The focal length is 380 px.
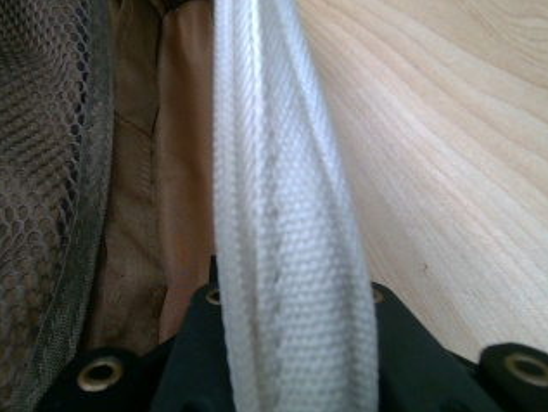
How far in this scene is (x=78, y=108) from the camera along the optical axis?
0.098 meters

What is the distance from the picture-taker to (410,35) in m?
0.211

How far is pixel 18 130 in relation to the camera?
87mm

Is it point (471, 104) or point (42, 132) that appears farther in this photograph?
point (471, 104)

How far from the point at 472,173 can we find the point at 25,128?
174mm

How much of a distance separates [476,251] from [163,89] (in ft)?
0.500

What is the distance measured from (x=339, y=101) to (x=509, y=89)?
7.9 centimetres

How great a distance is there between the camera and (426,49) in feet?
0.676

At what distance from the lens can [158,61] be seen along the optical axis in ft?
0.577

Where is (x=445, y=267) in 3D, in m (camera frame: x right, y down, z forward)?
(0.069, 0.025, 0.161)

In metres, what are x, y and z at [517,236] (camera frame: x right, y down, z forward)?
(0.099, 0.012, 0.163)

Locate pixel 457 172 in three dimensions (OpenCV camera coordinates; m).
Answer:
(0.081, -0.015, 0.177)

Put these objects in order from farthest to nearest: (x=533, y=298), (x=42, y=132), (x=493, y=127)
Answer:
1. (x=493, y=127)
2. (x=533, y=298)
3. (x=42, y=132)

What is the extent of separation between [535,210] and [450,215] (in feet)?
0.107

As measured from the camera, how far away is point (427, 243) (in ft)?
0.543

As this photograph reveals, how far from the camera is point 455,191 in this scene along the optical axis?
173mm

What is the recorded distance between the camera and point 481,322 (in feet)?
0.496

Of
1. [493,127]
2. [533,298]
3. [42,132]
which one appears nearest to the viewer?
[42,132]

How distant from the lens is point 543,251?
15.9cm

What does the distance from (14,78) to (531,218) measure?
0.193m

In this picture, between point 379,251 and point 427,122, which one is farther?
point 427,122

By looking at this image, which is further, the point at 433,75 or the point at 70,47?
the point at 433,75
